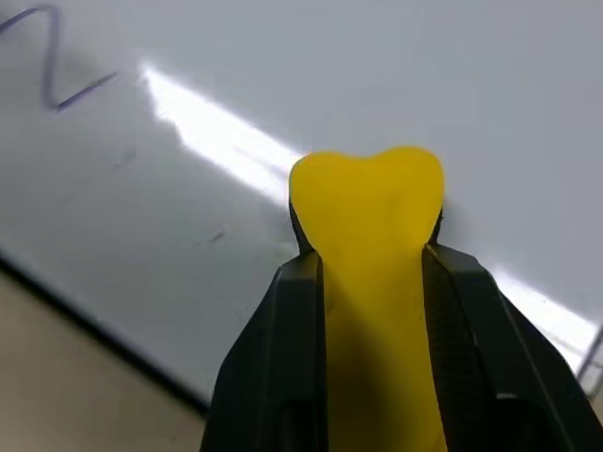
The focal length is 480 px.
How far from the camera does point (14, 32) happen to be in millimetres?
142

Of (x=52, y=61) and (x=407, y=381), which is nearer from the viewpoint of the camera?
(x=407, y=381)

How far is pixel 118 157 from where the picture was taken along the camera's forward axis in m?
0.131

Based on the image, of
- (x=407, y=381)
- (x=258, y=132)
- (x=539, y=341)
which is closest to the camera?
(x=539, y=341)

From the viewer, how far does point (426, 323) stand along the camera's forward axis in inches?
3.72

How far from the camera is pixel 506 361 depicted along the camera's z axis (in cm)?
6.4

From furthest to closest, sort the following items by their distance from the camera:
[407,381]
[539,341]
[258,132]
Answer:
1. [258,132]
2. [407,381]
3. [539,341]

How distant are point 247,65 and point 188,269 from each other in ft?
0.192

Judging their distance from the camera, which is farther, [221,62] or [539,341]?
[221,62]

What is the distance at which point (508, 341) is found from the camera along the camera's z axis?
6.6cm

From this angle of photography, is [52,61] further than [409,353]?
Yes

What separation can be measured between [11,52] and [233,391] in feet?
0.421

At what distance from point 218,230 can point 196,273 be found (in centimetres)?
1.2

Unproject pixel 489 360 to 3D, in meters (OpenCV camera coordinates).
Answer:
(0.025, 0.018, 0.064)

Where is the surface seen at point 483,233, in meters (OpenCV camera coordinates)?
(0.045, 0.002, 0.117)

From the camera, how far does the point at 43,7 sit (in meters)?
0.143

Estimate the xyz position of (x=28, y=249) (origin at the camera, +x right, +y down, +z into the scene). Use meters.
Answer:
(-0.070, 0.006, 0.125)

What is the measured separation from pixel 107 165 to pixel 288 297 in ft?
0.258

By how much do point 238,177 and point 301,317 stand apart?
63 millimetres

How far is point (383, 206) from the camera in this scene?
0.342 feet

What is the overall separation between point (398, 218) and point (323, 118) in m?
0.040

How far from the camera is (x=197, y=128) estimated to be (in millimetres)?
131

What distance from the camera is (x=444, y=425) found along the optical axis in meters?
0.082
